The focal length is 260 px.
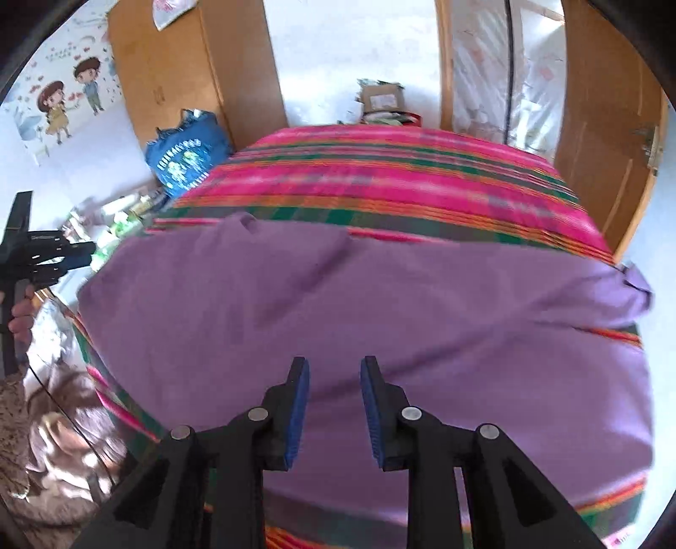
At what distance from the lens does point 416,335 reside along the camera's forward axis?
16.5cm

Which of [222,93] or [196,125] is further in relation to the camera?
[222,93]

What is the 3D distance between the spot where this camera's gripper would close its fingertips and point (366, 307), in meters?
0.06

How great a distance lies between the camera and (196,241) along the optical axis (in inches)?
9.96

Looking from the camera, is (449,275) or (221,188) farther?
(221,188)

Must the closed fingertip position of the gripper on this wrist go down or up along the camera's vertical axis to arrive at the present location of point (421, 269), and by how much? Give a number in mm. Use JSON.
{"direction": "up", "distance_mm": 57}

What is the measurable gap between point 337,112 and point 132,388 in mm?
1588

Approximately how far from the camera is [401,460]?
0.199ft

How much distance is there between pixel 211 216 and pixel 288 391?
0.34 m

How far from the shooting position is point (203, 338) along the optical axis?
18.5 cm

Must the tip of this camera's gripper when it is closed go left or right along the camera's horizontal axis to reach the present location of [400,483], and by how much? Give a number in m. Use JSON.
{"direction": "right", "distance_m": 0.035}

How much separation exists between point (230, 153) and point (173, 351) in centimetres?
85.7

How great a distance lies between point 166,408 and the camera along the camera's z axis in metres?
0.15

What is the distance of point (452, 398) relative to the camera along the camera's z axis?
13.7cm

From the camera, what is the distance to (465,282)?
0.18 metres

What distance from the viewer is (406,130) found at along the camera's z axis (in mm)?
510

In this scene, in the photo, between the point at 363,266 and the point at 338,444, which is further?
the point at 363,266

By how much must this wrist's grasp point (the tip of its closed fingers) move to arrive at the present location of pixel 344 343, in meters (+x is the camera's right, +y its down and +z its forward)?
(0.005, -0.006, 0.040)

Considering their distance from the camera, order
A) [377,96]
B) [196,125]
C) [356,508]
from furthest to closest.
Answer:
[377,96], [196,125], [356,508]

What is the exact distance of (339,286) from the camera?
0.19m

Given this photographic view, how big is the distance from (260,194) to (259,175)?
0.08 m

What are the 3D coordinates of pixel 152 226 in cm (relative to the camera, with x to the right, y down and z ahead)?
(-33.0, -12.7, 37.0)

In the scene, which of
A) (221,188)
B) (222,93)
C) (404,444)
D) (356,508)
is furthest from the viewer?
(222,93)

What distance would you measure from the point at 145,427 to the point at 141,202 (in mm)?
933

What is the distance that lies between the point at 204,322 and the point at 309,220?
16.6 cm

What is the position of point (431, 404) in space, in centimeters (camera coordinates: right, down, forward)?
(5.7, 6.4, 13.7)

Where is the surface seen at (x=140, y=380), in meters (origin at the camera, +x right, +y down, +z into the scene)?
(-0.169, 0.073, 0.170)
